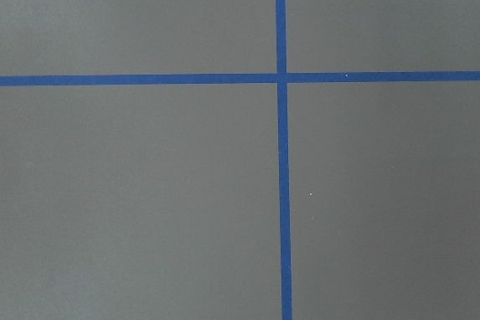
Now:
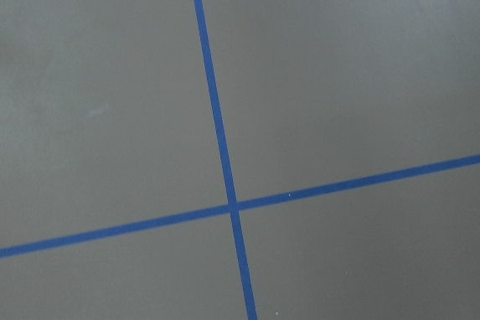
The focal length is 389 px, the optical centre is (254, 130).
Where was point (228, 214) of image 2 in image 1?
[275, 83]
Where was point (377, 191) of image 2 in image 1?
[443, 88]
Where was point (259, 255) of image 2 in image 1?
[301, 133]
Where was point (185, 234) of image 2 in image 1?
[224, 98]
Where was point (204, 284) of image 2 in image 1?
[238, 153]
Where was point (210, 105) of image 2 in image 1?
out of view
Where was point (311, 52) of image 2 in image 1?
out of view
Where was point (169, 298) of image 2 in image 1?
[198, 161]
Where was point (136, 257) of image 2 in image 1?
[168, 112]
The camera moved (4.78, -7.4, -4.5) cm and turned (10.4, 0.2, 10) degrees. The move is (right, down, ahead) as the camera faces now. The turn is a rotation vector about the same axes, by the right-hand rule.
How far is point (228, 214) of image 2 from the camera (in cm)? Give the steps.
Match in image 1: (275, 83)
Lens distortion: small
Without the rotation = (275, 83) rotated by (-10.4, -0.2, -10) degrees = (271, 151)
Shift in y = 151 - 214 = -63 px
Pixels from centre = 151 - 130 = 21 px
Depth = (focal length × move down - pixels from centre × move ahead) / shift = (389 × (-7.4) - 21 × (-4.5)) / (-63) = (-2878.6 - (-94.5)) / (-63) = -2784.1 / (-63) = 44.2 cm
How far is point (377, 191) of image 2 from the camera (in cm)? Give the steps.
Match in image 1: (443, 88)
Lens distortion: small
Without the rotation = (443, 88) rotated by (-10.4, -0.2, -10) degrees = (435, 127)
Shift in y = 127 - 191 = -64 px
Pixels from centre = 127 - 130 = -3 px
Depth = (focal length × move down - pixels from centre × move ahead) / shift = (389 × (-7.4) - (-3) × (-4.5)) / (-64) = (-2878.6 - 13.5) / (-64) = -2892.1 / (-64) = 45.2 cm
